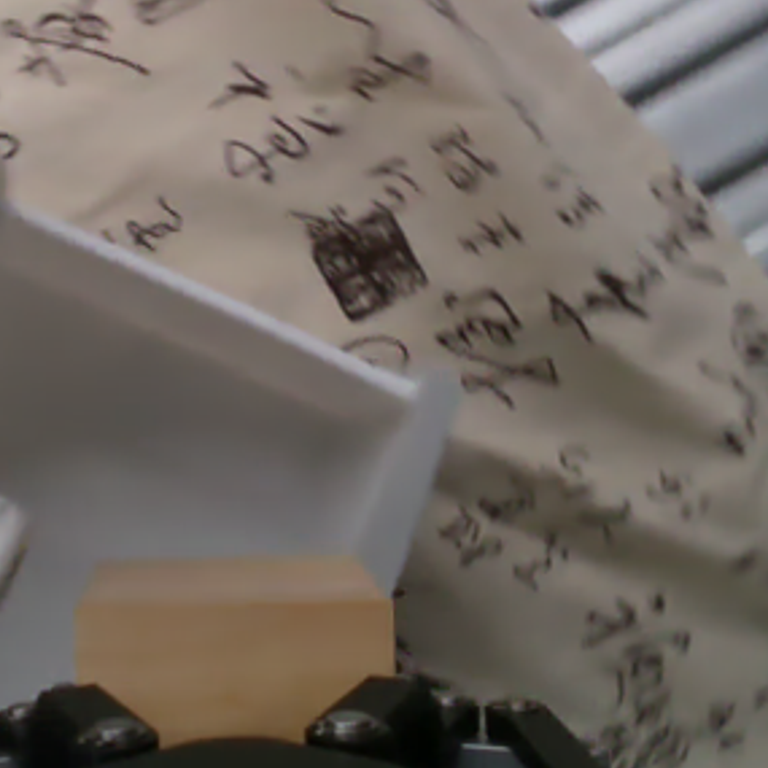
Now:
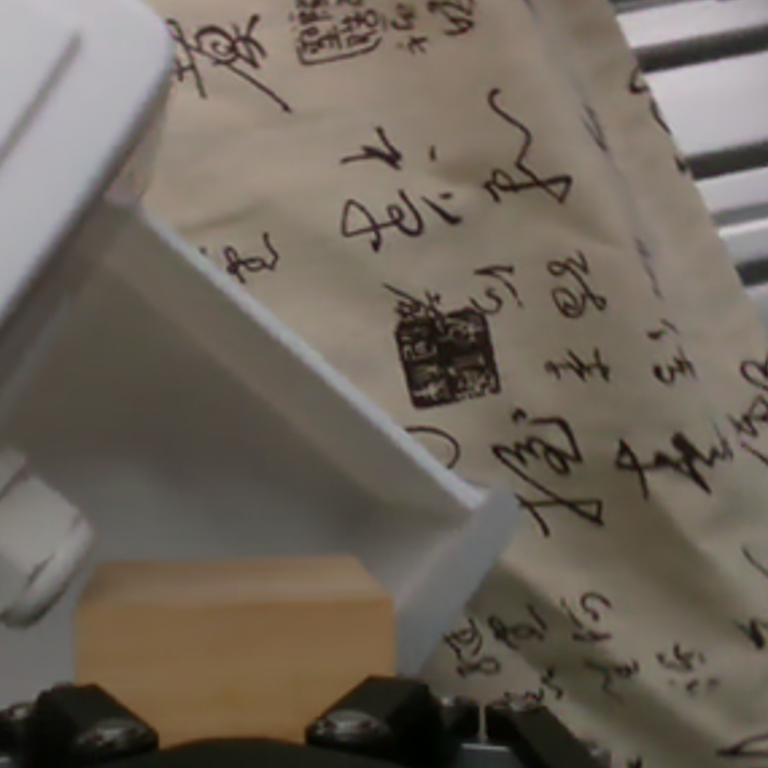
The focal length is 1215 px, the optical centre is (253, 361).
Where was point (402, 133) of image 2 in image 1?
[260, 62]
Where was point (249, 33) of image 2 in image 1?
[88, 10]
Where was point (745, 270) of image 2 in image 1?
[631, 94]
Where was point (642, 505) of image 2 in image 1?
[589, 350]
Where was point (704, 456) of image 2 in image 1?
[633, 285]
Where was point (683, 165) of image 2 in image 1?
[538, 10]
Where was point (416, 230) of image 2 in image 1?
[301, 151]
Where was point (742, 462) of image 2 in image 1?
[674, 280]
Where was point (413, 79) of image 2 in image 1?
[251, 6]
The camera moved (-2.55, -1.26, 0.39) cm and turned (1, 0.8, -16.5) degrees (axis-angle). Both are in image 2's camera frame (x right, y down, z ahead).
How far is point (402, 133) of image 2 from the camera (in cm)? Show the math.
Match in image 1: (260, 62)
Lens distortion: small
Corrected for the turn = (260, 62) rotated by (-1, -0.8, 16.5) degrees = (325, 96)
Disparity in x = 325 - 402 = -77 px
Pixels from centre = 325 - 253 = 72 px
Depth = (focal length * move right - pixels from centre * move ahead) / disparity = (1215 * (-2.55) - 72 * 0.39) / (-77) = (-3098.25 - 28.08) / (-77) = -3126.33 / (-77) = 40.6 cm
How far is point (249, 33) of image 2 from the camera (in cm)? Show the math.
Match in image 1: (88, 10)
Lens distortion: small
Corrected for the turn = (88, 10) rotated by (-1, -0.8, 16.5) degrees = (175, -3)
Disparity in x = 175 - 249 = -74 px
Pixels from centre = 175 - 253 = -78 px
Depth = (focal length * move right - pixels from centre * move ahead) / disparity = (1215 * (-2.55) - (-78) * 0.39) / (-74) = (-3098.25 - (-30.42)) / (-74) = -3067.83 / (-74) = 41.5 cm
